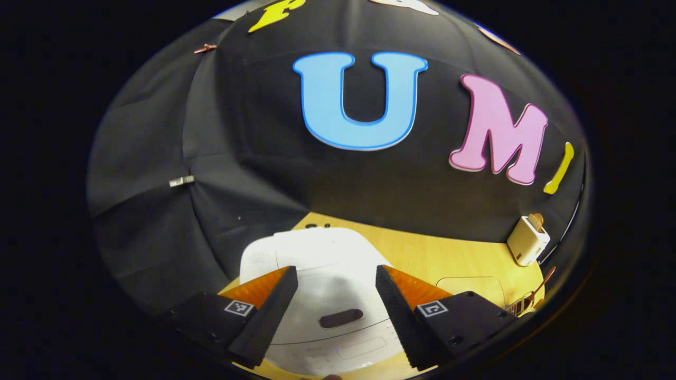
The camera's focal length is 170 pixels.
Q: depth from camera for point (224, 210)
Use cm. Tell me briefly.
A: The camera sees point (224, 210) at a depth of 57.2 centimeters.
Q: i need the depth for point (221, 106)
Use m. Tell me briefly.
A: From the viewpoint of this photo, point (221, 106) is 0.424 meters away.
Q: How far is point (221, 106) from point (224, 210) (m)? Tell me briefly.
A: A straight line from point (221, 106) to point (224, 210) would be 0.466 meters long.
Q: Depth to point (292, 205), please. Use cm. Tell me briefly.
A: Looking through the camera, point (292, 205) is about 67.4 centimeters away.
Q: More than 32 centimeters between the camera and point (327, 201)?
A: yes
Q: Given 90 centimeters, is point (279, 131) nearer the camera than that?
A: yes
